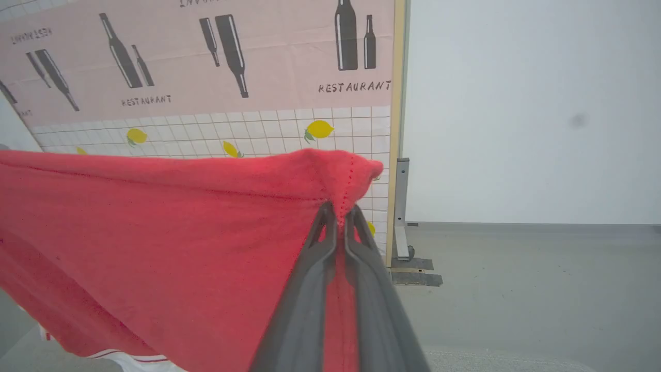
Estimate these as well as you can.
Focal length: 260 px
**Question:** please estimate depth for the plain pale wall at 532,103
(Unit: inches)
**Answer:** 29.0 inches

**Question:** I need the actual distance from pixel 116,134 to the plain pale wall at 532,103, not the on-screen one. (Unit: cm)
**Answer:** 128.4 centimeters

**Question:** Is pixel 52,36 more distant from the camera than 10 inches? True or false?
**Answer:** True

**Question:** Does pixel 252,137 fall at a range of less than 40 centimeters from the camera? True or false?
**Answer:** False

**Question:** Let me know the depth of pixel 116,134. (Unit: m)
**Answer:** 0.806 meters

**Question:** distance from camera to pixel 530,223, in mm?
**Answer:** 967 millimeters

